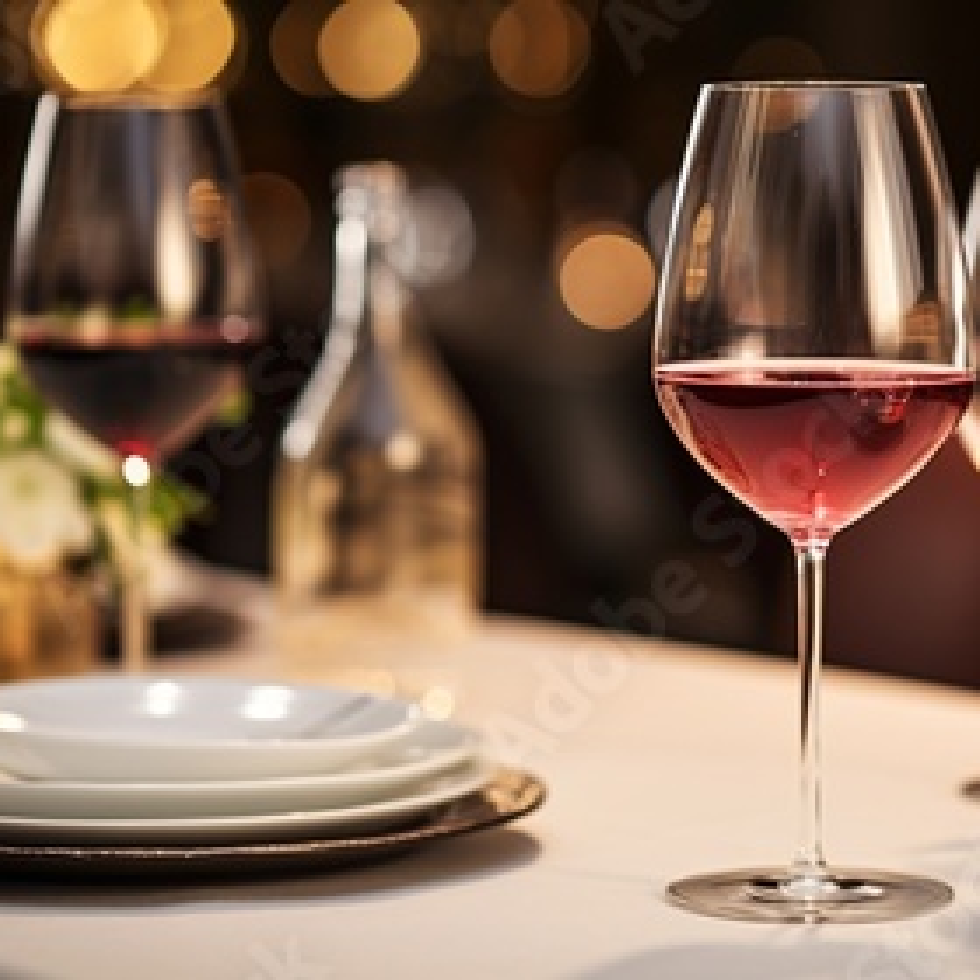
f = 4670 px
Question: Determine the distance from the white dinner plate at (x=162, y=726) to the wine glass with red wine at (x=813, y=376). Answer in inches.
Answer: 10.3in

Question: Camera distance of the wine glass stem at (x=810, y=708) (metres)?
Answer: 1.284m

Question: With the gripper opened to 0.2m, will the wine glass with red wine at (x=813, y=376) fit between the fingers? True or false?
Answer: true

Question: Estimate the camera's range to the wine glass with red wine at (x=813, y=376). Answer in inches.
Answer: 50.4in

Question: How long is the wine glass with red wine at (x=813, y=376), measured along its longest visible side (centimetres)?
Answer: 23.1cm

